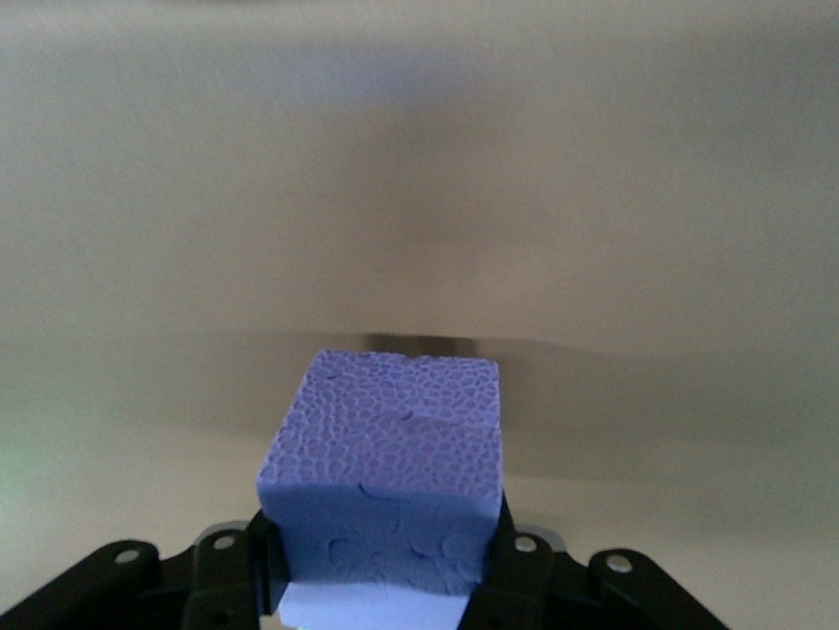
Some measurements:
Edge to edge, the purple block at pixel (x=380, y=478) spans 56 millimeters.
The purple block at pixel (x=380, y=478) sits 117 millimeters from the camera.
